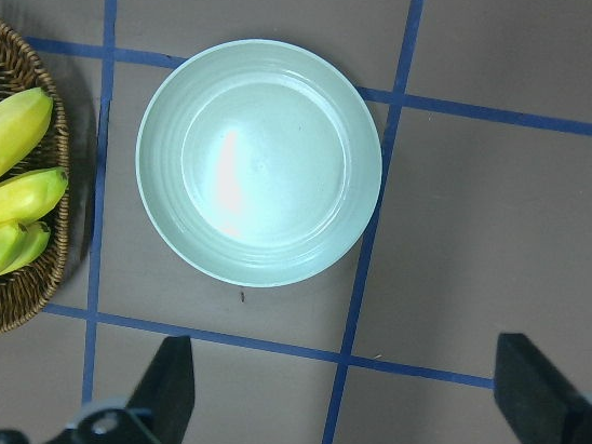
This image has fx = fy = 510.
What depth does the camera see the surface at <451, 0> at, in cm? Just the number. 39
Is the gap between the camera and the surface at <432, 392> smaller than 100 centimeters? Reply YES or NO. YES.
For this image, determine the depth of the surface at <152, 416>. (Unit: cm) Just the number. 11
